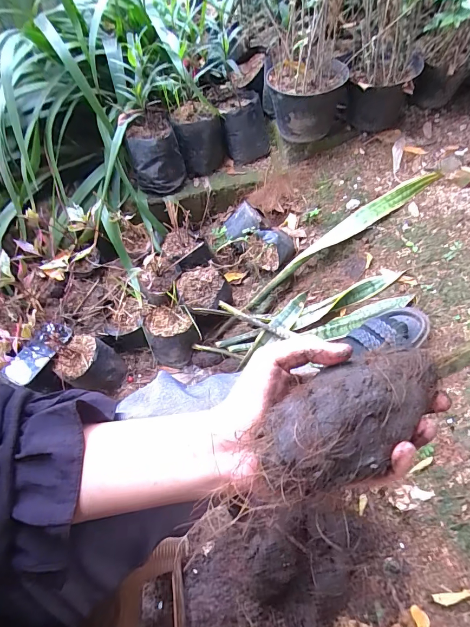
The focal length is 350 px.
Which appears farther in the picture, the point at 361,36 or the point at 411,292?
the point at 361,36

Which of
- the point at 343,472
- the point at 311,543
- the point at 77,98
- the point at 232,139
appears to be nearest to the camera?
the point at 343,472

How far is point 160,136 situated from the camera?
831 mm

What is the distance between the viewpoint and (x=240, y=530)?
65.1 centimetres

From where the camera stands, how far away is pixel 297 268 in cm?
80.0

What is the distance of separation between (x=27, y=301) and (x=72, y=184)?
14.36 inches

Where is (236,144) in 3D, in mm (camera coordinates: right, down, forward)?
(4, -450, 929)

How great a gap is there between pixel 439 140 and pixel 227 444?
97.0 centimetres

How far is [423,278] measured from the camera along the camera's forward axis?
27.23 inches

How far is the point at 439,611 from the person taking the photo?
0.498m

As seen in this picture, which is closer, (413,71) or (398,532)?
(398,532)

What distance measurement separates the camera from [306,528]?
1.772 ft

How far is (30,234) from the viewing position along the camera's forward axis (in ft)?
2.873

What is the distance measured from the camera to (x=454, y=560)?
0.509 meters

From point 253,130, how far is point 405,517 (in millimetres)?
904

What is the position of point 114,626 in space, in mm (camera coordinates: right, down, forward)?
(-144, 375, 419)

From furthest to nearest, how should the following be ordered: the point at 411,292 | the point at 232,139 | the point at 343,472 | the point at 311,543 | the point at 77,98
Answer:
the point at 232,139 > the point at 77,98 > the point at 411,292 > the point at 311,543 > the point at 343,472

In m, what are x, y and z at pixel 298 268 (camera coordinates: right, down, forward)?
(0.148, -0.105, 0.818)

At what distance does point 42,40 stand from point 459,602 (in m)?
1.223

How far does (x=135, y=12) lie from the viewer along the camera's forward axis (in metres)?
0.843

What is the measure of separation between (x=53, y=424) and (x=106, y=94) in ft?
2.794

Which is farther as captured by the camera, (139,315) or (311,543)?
(139,315)

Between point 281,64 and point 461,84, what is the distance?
0.463 metres
